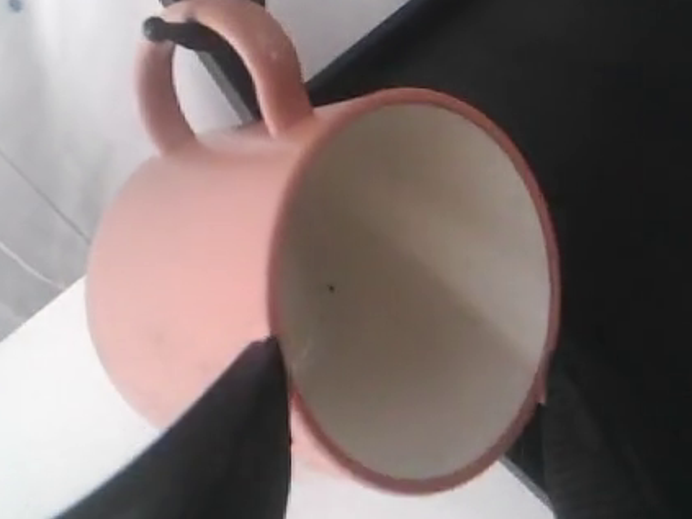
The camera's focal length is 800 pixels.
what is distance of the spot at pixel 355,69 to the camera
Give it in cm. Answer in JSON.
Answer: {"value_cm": 36.0}
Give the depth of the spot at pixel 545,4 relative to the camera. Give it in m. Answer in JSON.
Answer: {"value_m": 0.366}
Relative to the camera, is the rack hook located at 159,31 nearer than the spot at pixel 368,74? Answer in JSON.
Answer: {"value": true}
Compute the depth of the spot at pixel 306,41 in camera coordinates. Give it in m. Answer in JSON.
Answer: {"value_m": 0.776}
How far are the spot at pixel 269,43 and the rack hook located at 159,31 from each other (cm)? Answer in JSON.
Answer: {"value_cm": 2.3}
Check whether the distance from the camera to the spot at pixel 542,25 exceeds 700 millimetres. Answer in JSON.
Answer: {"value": false}
